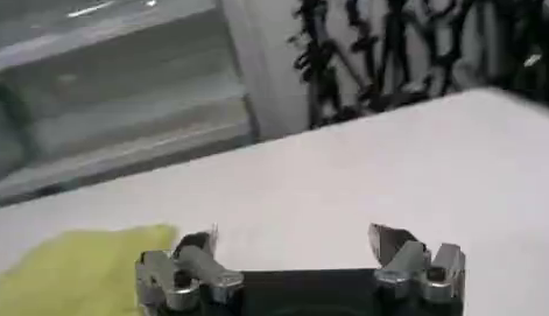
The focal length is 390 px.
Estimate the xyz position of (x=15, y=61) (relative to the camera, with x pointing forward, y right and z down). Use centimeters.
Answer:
(111.4, -73.6, -27.5)

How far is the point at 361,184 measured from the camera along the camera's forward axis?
0.49 meters

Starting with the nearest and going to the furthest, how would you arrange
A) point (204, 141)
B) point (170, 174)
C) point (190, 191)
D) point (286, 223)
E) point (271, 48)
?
point (286, 223), point (190, 191), point (170, 174), point (204, 141), point (271, 48)

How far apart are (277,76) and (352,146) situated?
1131 millimetres

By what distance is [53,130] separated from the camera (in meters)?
1.57

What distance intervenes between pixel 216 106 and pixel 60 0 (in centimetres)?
70.0

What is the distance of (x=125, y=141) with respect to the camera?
1339 millimetres

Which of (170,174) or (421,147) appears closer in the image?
(421,147)

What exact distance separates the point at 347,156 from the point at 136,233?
321 millimetres

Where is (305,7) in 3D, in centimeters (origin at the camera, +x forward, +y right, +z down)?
(114.6, 9.5, -44.9)

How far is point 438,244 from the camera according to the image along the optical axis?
34.6 cm

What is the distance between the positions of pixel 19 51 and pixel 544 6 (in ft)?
5.33

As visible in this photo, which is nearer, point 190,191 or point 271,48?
point 190,191

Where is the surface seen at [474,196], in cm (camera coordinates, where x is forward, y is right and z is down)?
(39.6, 21.1, 4.0)

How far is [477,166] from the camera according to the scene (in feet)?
1.48

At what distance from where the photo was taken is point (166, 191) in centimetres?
64.9

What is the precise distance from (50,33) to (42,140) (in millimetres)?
423

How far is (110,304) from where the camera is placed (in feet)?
1.30

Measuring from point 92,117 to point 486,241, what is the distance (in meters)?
1.53

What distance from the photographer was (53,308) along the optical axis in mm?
422

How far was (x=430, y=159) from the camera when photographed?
50.0 cm

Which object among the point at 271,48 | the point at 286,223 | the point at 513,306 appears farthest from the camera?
the point at 271,48

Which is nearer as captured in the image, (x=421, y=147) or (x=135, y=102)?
(x=421, y=147)
